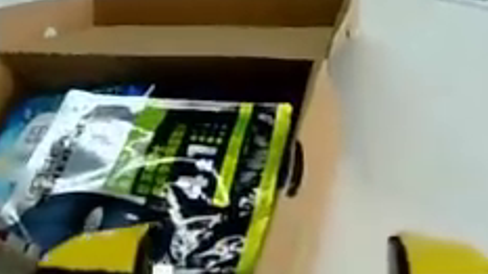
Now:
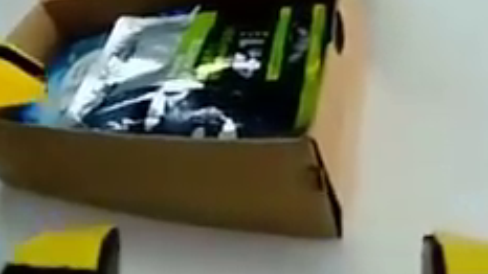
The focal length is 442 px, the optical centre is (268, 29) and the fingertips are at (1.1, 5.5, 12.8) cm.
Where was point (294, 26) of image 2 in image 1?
[252, 132]
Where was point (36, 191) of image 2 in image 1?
out of view
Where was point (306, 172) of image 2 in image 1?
out of view
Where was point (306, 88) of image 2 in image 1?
[255, 223]
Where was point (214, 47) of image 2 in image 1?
[162, 148]
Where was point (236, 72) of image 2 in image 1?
[180, 189]
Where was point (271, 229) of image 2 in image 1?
out of view
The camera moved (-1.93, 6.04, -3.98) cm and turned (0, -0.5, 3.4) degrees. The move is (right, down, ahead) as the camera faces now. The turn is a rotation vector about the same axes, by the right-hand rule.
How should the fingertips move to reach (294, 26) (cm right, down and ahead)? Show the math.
In image 1: (252, 132)
Lens distortion: small
Corrected for the turn = (252, 132) rotated by (0, 0.5, -3.4) degrees = (262, 133)
Parallax in y = 133 - 26 = 107 px
Pixels from centre = 133 - 29 = 104 px
Depth = (focal length * move down - pixels from centre * move ahead) / parallax = (442 * 6.04 - 104 * (-3.98)) / 107 = (2669.68 - (-413.92)) / 107 = 3083.6 / 107 = 28.8 cm
Right of the camera = (x - centre x) * depth / focal length = (294 - 268) * 28.8 / 442 = 1.7 cm
Down from the camera = (y - centre y) * depth / focal length = (26 - 29) * 28.8 / 442 = -0.2 cm
Offset = (right, down, depth) - fingertips = (1.7, -0.2, 28.8) - (1.1, 5.5, 12.8) = (0.6, -5.7, 16.0) cm
Would closing now pinch that exact spot? no
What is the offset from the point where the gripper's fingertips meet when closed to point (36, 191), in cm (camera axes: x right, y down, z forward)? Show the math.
In image 1: out of view, so can't triangulate
Estimated depth ~ 29.9 cm
Right of the camera ~ -18.4 cm
Down from the camera ~ 12.9 cm
Offset = (right, down, depth) - fingertips = (-18.4, 12.9, 29.9) - (1.1, 5.5, 12.8) = (-19.5, 7.4, 17.1) cm
Would closing now pinch that exact spot? no
